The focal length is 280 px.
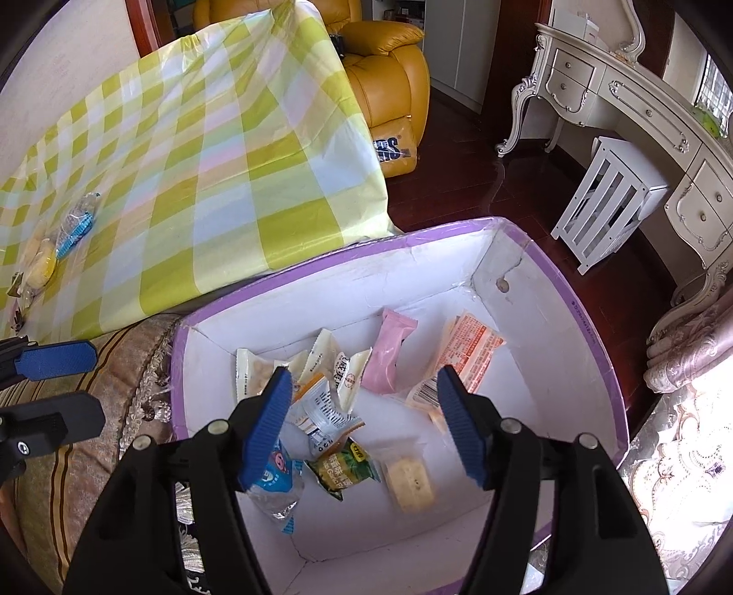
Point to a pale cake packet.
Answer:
(410, 478)

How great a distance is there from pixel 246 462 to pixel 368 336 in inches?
9.34

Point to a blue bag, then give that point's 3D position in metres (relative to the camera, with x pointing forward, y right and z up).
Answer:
(275,481), at (0.175, -0.068, -0.137)

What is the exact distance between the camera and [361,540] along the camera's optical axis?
195 millimetres

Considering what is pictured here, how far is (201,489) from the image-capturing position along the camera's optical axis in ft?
0.151

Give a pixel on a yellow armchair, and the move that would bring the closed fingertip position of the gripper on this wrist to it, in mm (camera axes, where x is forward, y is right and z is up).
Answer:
(390, 83), offset (621, 83, 783)

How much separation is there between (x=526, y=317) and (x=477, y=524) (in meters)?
0.213

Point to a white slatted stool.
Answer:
[605,197]

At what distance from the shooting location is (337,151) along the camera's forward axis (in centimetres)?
21.4

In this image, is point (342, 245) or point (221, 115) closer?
point (342, 245)

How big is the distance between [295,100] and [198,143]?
0.482 ft

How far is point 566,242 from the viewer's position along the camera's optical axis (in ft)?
2.907

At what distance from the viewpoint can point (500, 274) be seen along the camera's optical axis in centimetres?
26.9

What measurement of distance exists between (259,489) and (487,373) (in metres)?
0.245

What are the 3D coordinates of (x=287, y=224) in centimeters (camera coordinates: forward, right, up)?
(19.5, -5.6, 5.6)

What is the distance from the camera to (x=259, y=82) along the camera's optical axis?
270 millimetres

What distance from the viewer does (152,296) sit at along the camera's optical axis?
0.172 meters

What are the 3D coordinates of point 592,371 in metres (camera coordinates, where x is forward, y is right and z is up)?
(0.173, 0.189, -0.059)

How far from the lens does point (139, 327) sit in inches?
7.08

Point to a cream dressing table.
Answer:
(642,101)

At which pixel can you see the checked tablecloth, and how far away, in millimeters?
[206,160], 249 millimeters

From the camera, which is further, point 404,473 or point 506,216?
point 506,216

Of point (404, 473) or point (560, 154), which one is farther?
point (560, 154)
